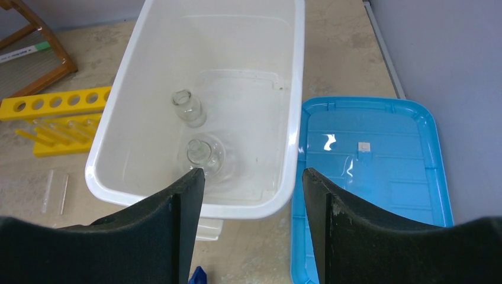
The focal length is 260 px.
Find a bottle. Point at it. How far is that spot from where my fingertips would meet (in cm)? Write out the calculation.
Where the fingertips would meet: at (253, 172), depth ≈ 15.0 cm
Bottle: at (190, 112), depth ≈ 43.8 cm
Forward = object depth − fingertip depth = 43.8 − 15.0 = 28.8 cm
Right of the fingertips ≈ -10.9 cm
Down from the fingertips ≈ -7.2 cm
Total distance = √(forward² + right² + down²) = √(28.8² + (-10.9)² + (-7.2)²) = 31.6 cm
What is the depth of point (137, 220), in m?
0.073
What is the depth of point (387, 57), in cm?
52.1
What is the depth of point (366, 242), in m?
0.064
